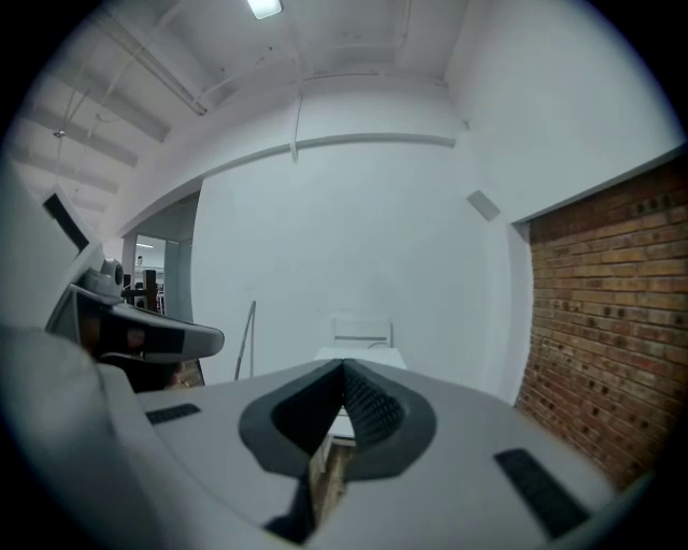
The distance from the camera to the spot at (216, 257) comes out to 1.088 m.
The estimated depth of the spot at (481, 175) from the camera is 0.797 m.
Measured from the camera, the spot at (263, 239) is 1.044 m away.
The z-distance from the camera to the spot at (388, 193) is 0.966 m.
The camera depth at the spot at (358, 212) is 0.982 m.
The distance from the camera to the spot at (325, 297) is 0.987 m.
